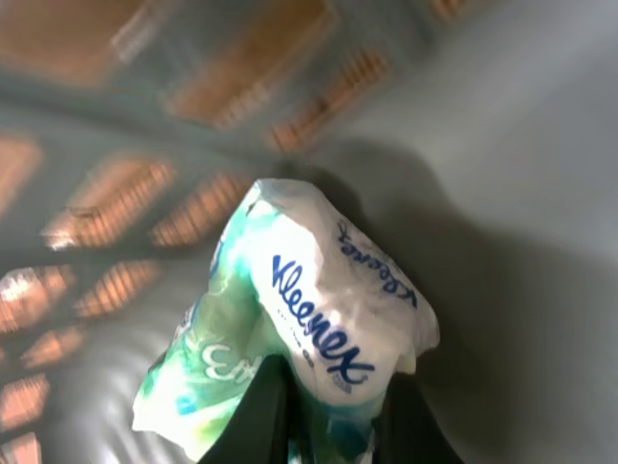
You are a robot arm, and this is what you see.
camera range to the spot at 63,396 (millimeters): 146
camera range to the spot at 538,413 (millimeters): 90
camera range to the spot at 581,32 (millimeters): 76
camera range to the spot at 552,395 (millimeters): 88
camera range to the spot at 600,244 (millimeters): 81
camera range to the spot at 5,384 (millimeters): 124
